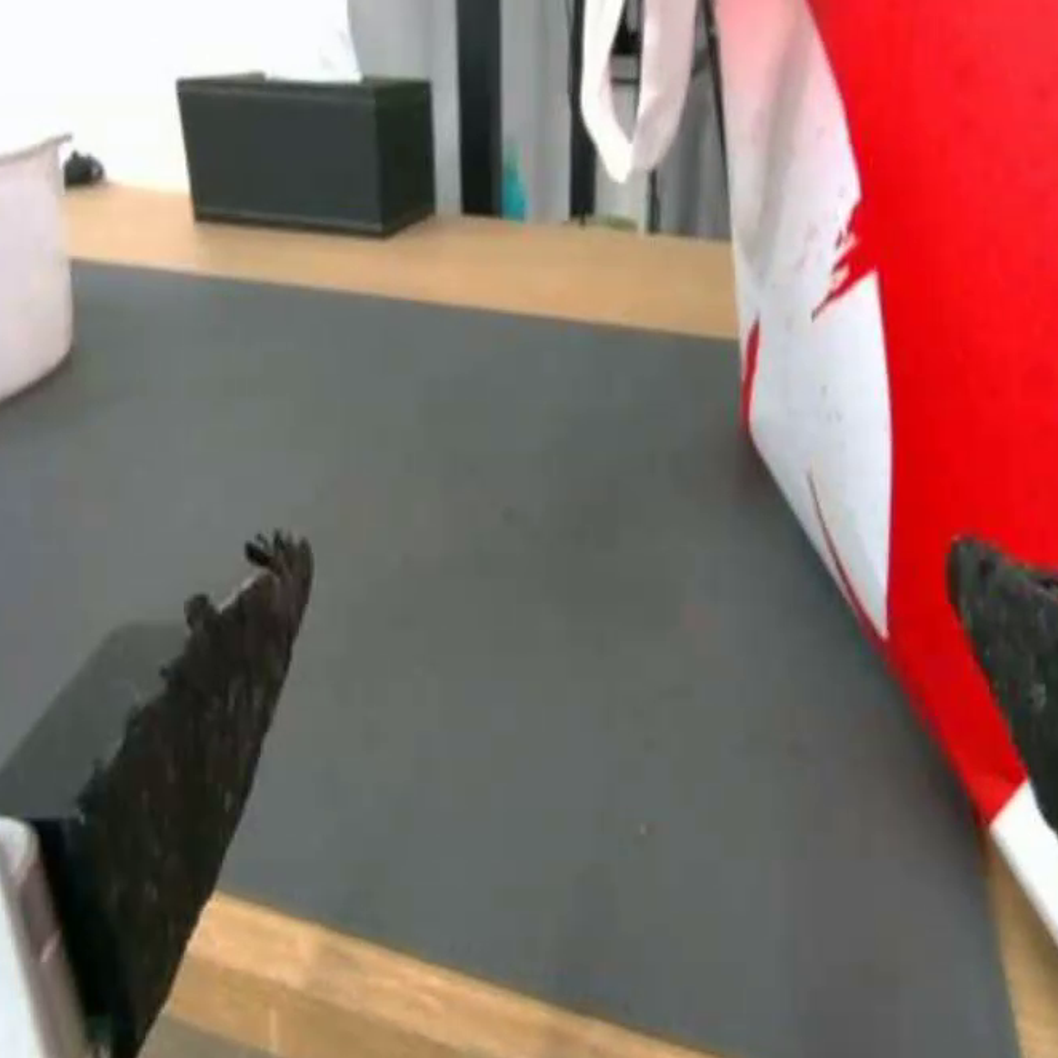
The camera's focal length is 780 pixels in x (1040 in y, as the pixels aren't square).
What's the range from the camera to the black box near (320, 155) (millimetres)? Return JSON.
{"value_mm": 699}

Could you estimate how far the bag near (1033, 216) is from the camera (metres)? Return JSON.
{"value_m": 0.145}

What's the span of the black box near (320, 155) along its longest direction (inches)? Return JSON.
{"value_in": 9.0}

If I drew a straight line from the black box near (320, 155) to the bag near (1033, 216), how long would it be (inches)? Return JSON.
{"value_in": 26.6}

